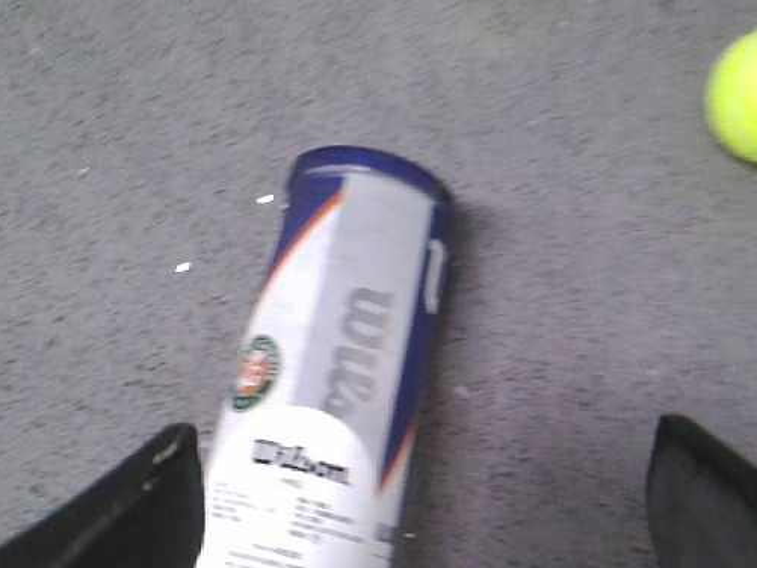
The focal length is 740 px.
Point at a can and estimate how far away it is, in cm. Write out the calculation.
Position in the image: (307, 464)
Endpoints: (232, 392), (414, 431)
Size in pixels = √((414 − 232)² + (431 − 392)²) = 186 px
Real size ≈ 7.2 cm
Distance = focal length × real size ÷ size in pixels = 740 × 7.2 ÷ 186 = 28.6 cm
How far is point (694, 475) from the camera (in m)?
0.098
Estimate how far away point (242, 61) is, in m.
0.431
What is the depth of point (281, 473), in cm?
26.0
